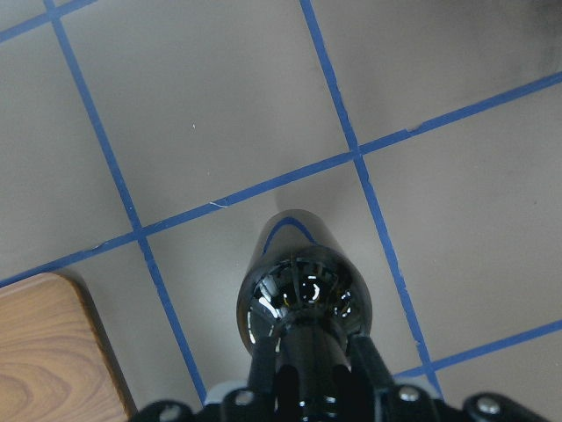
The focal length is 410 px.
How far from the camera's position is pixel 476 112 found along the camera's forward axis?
402mm

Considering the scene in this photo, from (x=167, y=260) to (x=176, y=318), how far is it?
65 mm

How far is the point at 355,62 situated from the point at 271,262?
270 millimetres

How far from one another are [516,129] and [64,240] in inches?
19.01

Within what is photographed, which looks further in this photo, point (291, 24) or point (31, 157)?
point (31, 157)

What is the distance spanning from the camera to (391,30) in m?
0.398

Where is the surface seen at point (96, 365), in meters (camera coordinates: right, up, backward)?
(-0.210, -0.173, -0.447)

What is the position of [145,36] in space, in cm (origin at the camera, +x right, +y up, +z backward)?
(-14.3, 17.4, -41.1)

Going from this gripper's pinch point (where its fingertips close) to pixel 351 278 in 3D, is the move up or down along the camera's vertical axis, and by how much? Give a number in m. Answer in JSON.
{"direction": "up", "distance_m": 0.024}

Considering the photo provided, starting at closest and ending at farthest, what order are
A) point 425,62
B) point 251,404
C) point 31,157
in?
point 251,404
point 425,62
point 31,157

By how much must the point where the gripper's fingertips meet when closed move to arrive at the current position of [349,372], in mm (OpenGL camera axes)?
(11, 4, 20)

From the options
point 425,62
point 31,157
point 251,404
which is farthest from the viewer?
point 31,157

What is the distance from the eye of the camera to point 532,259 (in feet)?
1.359

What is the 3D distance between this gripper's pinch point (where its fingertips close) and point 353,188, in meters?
0.275

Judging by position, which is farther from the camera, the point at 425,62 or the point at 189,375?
the point at 189,375

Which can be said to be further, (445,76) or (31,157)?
(31,157)

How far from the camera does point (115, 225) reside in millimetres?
433

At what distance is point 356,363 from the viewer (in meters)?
0.145

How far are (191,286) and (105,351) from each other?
0.122 metres

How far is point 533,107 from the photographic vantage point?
399 millimetres

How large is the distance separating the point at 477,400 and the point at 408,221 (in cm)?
32.0

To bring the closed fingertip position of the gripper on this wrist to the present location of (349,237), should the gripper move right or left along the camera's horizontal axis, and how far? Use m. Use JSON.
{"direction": "right", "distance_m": 0.055}

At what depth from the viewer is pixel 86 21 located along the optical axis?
41.2cm

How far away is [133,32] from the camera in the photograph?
1.349 feet

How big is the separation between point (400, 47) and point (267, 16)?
0.136m

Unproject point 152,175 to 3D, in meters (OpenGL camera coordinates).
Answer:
(-0.140, 0.035, -0.425)

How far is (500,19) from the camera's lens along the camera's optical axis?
39.2 centimetres
